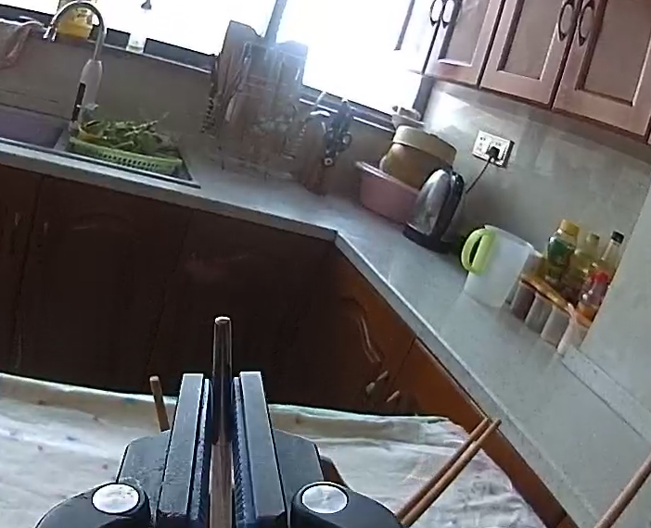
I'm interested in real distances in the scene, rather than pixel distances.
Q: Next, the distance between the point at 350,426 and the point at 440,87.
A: The estimated distance from the point at 440,87 to the point at 350,426 is 1.74 meters.
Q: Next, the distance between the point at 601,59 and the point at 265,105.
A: The estimated distance from the point at 265,105 to the point at 601,59 is 0.95 meters.
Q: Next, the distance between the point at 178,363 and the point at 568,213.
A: The estimated distance from the point at 568,213 to the point at 178,363 is 1.11 meters.
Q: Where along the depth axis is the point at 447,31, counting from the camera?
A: The depth of the point at 447,31 is 1.60 meters.
